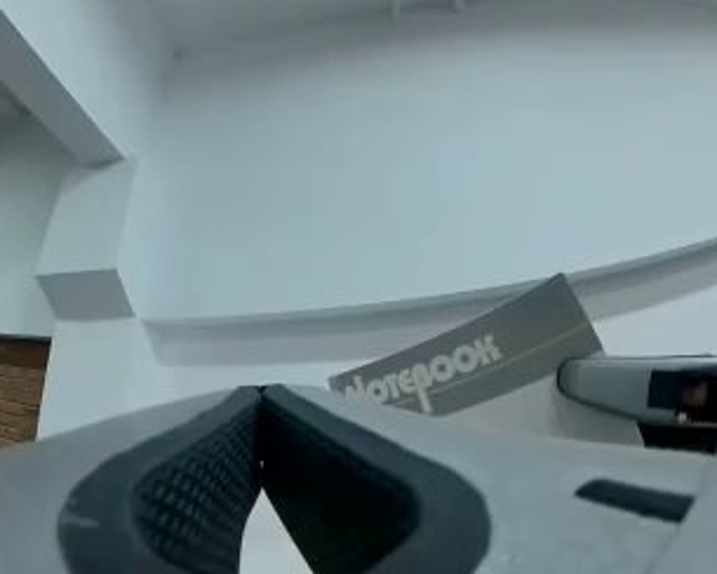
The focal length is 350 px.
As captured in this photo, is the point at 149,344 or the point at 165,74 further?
the point at 165,74

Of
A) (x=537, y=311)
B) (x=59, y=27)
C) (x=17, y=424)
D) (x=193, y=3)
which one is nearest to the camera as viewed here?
(x=537, y=311)

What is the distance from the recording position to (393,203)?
1283 millimetres

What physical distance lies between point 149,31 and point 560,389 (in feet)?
7.002

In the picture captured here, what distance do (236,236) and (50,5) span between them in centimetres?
110.7

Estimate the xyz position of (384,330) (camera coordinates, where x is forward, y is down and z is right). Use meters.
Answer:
(1.292, 0.152, 0.091)

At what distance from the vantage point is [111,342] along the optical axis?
3.579ft

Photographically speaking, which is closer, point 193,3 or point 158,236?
point 158,236

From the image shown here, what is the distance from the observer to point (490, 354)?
0.842 feet

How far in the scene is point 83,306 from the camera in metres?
1.090

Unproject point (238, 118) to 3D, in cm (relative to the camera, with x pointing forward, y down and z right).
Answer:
(145.7, -78.0, -53.3)

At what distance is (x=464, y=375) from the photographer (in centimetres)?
26.5

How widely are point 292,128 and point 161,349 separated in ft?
3.570

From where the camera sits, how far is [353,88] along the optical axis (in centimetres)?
149.0

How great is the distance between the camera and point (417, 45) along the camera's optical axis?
1.579 m

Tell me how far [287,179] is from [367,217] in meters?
0.355

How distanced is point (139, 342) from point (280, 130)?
1053 millimetres

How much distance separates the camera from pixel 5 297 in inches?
47.17

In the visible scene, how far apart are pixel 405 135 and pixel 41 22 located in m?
1.429

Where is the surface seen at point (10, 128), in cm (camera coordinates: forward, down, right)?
(161.5, -109.5, -252.0)

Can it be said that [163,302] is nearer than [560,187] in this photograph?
Yes

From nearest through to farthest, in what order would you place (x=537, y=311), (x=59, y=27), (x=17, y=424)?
(x=537, y=311)
(x=59, y=27)
(x=17, y=424)

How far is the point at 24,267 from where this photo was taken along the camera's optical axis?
1254 millimetres
